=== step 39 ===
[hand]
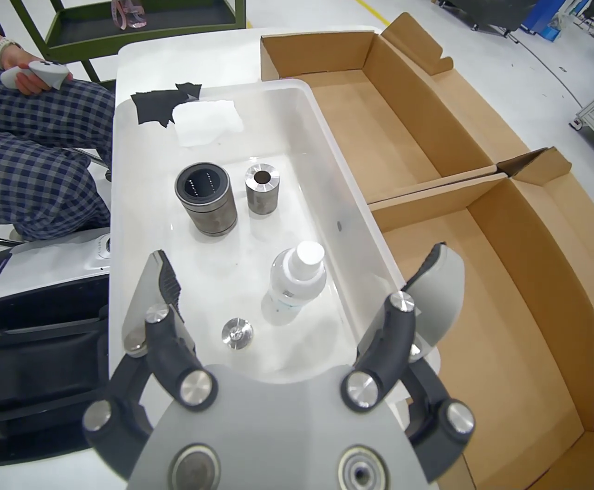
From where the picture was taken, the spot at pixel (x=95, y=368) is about 45 cm away.
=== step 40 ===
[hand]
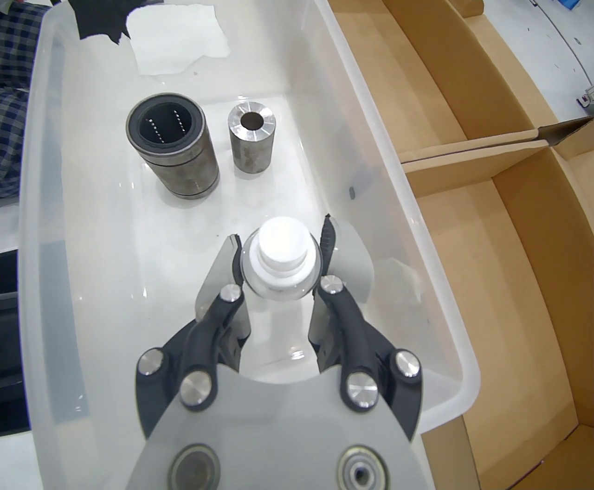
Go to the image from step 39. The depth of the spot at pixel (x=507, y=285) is 26 cm.
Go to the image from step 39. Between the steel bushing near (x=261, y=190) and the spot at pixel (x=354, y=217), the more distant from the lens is the steel bushing near (x=261, y=190).
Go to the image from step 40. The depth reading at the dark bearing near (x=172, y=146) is 14 cm.
